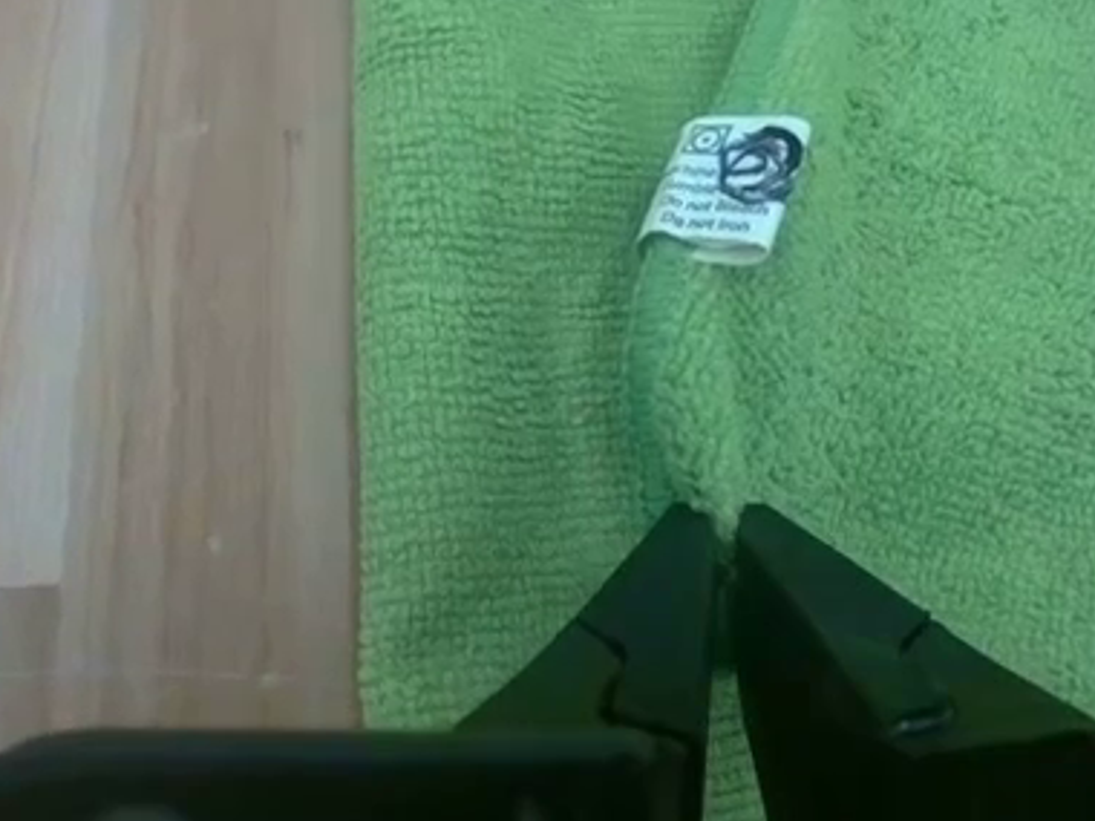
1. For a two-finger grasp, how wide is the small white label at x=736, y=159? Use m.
0.017
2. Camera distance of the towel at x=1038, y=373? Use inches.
5.2
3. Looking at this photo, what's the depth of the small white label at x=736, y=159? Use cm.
12.7
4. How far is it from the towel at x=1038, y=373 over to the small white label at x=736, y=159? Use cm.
5.3
